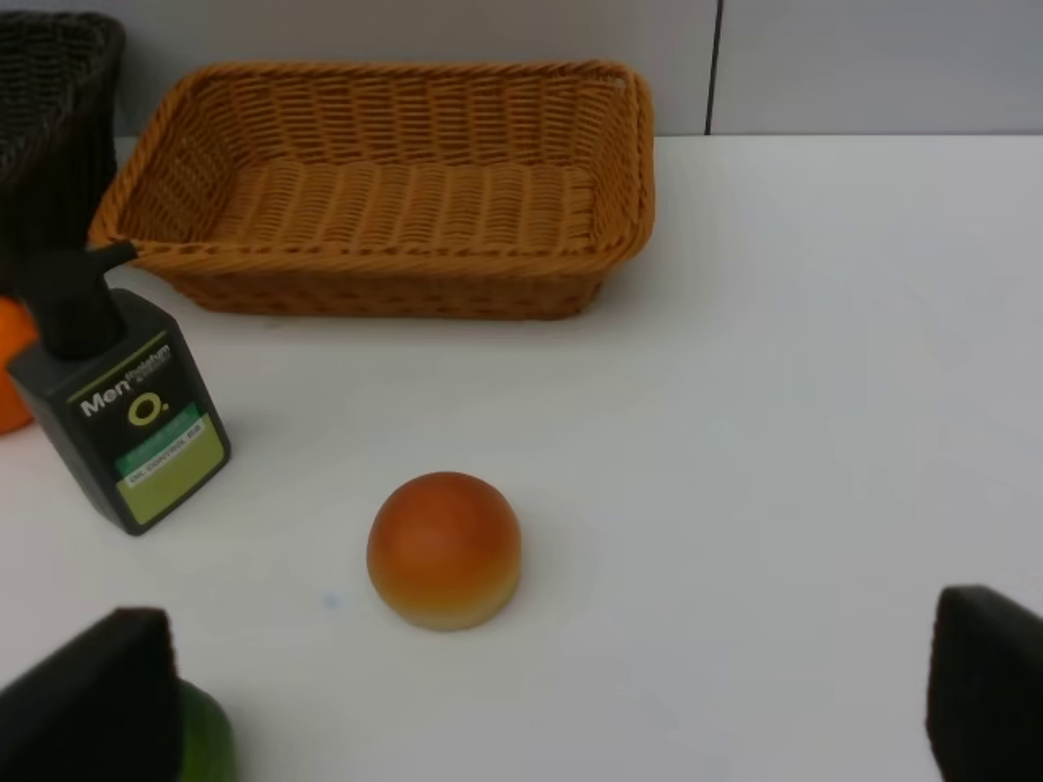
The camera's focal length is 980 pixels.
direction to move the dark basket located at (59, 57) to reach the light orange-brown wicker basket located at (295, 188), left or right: right
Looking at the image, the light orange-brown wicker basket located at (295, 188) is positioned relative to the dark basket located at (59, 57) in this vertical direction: down.
